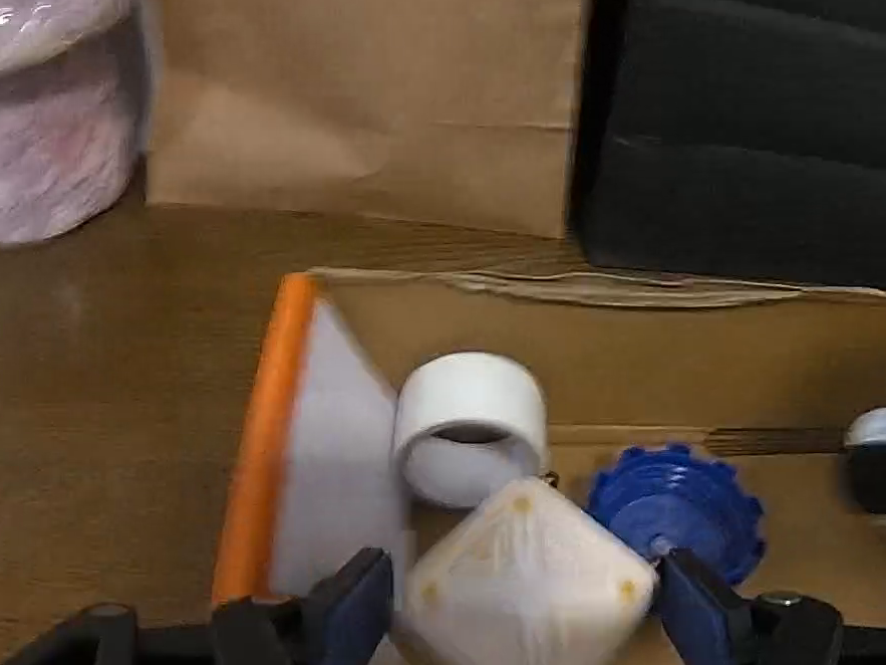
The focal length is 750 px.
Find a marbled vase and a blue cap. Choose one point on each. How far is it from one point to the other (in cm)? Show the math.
Marbled vase: at (11, 11), depth ≈ 22.2 cm
Blue cap: at (679, 519), depth ≈ 21.3 cm
Gap across the image ≈ 31.8 cm
Depth gap = 22.2 − 21.3 = 0.9 cm
Distance = √(gap across the image² + depth gap²) = √(31.8² + 0.9²) = 31.8 cm
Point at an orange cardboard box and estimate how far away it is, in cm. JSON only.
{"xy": [261, 454], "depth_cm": 15.2}
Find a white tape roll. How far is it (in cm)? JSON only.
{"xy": [468, 438], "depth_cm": 21.4}
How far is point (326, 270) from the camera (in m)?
0.199
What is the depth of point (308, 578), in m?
0.149
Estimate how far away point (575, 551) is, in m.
0.138
